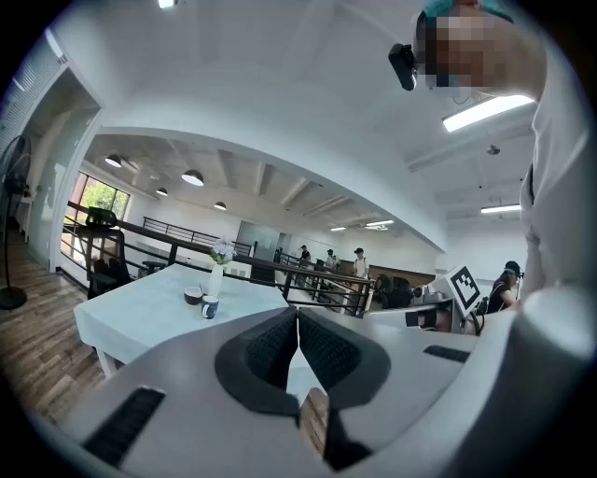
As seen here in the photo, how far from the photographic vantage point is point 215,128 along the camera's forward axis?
1248 mm

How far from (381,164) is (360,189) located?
850 millimetres

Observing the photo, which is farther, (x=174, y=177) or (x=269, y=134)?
(x=174, y=177)

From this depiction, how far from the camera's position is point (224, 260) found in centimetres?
75.8

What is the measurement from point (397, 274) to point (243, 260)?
17.795 ft

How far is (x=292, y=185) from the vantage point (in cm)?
490.7

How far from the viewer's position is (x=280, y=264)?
1565 mm

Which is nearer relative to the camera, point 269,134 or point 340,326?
point 340,326

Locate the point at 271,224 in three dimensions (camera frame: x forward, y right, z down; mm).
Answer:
(6113, -1128, -605)

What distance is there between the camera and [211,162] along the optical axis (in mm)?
4003

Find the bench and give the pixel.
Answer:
(141, 314)

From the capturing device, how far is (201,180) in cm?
258.7

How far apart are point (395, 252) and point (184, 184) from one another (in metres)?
9.149

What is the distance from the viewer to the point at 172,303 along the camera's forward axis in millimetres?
522

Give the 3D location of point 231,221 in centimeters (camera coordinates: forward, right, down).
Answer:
(597.6, -295.1, -74.4)

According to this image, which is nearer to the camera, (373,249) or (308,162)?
(308,162)

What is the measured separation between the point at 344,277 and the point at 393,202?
1611 mm

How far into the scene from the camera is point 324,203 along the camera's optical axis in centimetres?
530.9
